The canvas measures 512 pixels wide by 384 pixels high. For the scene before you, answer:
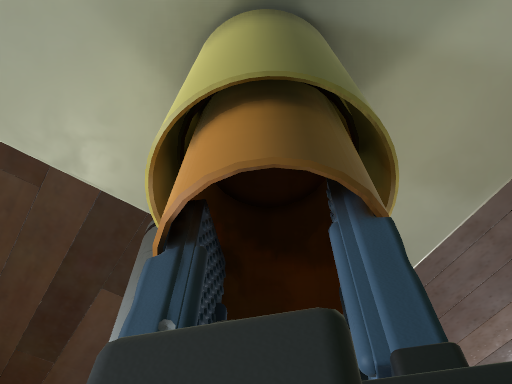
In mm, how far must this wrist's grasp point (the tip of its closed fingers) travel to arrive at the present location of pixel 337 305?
36

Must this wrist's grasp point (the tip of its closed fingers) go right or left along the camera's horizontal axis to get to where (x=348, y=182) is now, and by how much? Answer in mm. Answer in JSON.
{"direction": "right", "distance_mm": 18}

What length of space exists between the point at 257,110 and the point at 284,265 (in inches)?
2.63

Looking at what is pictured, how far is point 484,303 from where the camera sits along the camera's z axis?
1.466m

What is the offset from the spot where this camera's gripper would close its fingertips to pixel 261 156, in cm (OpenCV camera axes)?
(-0.4, -1.9, -4.0)

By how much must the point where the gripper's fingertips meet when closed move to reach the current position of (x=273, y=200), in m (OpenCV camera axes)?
(0.003, -0.006, 0.064)

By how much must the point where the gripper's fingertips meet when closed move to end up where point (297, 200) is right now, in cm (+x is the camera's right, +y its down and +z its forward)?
(1.4, -0.6, 6.4)

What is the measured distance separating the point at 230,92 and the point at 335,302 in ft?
0.295

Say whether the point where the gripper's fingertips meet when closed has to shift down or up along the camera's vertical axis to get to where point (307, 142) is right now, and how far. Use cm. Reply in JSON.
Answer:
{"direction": "up", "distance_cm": 2.4}

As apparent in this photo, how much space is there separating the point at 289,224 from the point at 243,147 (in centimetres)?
9.0

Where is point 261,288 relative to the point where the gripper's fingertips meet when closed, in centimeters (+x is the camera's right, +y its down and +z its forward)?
(-0.4, 2.7, 1.6)

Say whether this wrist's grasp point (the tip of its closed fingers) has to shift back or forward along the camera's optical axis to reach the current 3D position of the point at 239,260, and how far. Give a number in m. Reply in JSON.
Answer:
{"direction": "forward", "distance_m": 0.027}

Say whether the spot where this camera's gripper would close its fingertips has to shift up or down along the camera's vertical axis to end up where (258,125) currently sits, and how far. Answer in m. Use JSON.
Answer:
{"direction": "up", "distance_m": 0.030}

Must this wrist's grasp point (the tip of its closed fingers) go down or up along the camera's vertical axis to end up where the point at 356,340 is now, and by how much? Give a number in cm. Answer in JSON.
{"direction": "down", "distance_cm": 1.9}

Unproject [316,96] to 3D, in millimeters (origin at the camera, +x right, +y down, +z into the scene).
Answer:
(24, -38, 182)

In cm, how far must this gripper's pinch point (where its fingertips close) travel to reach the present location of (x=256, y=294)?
3.2

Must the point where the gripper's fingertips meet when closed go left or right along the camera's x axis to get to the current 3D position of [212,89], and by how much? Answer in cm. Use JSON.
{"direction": "left", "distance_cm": 2.1}

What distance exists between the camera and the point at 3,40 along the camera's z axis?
277mm

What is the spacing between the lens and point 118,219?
4.218 ft

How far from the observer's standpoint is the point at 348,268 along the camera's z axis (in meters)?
0.108
